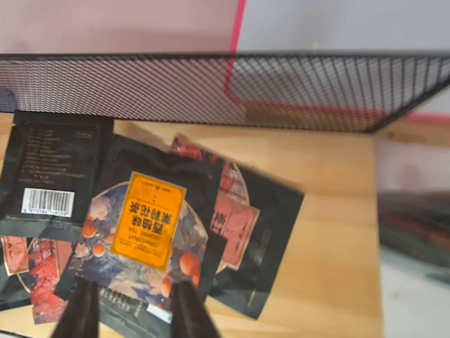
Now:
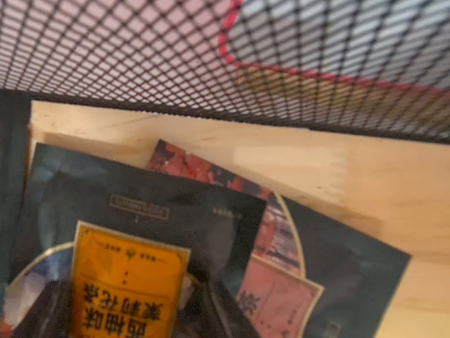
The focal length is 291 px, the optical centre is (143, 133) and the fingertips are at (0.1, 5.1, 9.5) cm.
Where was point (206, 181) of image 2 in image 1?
[197, 157]
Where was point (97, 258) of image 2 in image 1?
[140, 189]
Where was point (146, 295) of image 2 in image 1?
[164, 209]
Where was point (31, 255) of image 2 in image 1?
[107, 187]
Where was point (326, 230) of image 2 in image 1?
[261, 181]
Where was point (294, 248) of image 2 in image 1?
[243, 190]
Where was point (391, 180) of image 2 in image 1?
[299, 153]
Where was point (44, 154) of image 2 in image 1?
[121, 142]
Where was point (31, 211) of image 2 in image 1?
[109, 167]
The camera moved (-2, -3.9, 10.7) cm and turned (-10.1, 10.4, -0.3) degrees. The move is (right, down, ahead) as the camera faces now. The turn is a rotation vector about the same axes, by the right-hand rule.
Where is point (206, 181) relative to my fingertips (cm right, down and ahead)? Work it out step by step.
Same point in image 1: (197, 157)
Lens distortion: small
With the camera's turn undone = (197, 157) rotated by (10.1, -10.4, 0.3) degrees = (143, 106)
Shift in y = 106 − 181 = -75 px
Pixels from centre = 106 − 133 = -27 px
Depth = (focal length × move down − pixels from centre × move ahead) / shift = (291 × (-3.9) − (-27) × 10.7) / (-75) = (-1134.9 − (-288.9)) / (-75) = -846 / (-75) = 11.3 cm
Right of the camera ≈ 2.4 cm
Down from the camera ≈ 1.7 cm
From the fingertips = (right, down, depth) − fingertips = (2.4, 1.7, 11.3) − (0.1, 5.1, 9.5) = (2.3, -3.4, 1.8) cm
Would closing now pinch that exact spot? no
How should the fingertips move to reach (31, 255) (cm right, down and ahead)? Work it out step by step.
Same point in image 1: (107, 187)
Lens distortion: small
With the camera's turn undone = (107, 187) rotated by (10.1, -10.4, 0.3) degrees = (52, 136)
Shift in y = 136 − 255 = -119 px
Pixels from centre = 136 − 133 = 3 px
Depth = (focal length × move down − pixels from centre × move ahead) / shift = (291 × (-3.9) − 3 × 10.7) / (-119) = (-1134.9 − 32.1) / (-119) = -1167 / (-119) = 9.8 cm
Right of the camera ≈ -3.8 cm
Down from the camera ≈ 3.8 cm
From the fingertips = (right, down, depth) − fingertips = (-3.8, 3.8, 9.8) − (0.1, 5.1, 9.5) = (-3.9, -1.3, 0.3) cm
Would closing now pinch that exact spot? maybe
